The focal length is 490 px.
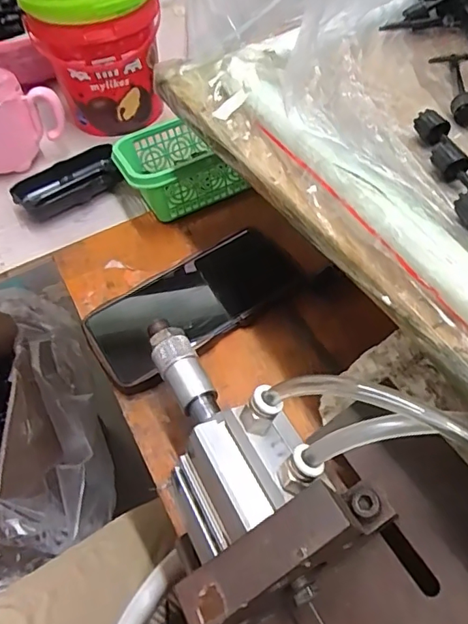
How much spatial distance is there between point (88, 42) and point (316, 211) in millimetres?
345

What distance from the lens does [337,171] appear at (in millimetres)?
246

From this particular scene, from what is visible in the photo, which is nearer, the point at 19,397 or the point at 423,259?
the point at 423,259

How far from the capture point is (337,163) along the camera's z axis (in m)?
0.247

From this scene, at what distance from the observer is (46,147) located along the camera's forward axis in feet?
1.756

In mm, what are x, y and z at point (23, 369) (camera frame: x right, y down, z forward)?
(-297, 79, 701)

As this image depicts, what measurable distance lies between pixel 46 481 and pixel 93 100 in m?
0.480

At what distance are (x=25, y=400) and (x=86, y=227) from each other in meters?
0.355

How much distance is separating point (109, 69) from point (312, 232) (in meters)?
0.355

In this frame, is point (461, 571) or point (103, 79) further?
point (103, 79)

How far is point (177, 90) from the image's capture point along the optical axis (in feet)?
1.128

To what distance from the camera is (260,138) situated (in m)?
0.293

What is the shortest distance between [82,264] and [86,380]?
29.1 cm

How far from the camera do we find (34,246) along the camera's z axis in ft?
1.488

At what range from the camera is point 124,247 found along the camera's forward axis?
43.7cm

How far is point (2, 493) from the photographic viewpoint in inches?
23.66

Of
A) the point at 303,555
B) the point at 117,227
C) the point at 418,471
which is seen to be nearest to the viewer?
the point at 303,555

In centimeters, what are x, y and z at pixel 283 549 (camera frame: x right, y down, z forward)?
(1.9, 8.8, 19.1)

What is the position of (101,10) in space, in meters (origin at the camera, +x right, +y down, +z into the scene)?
(-0.123, -0.281, 0.437)

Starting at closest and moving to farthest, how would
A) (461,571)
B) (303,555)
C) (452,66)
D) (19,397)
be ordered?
1. (303,555)
2. (461,571)
3. (452,66)
4. (19,397)

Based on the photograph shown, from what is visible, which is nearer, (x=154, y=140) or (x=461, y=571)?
(x=461, y=571)

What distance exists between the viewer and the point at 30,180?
18.70 inches

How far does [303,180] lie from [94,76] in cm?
34.2
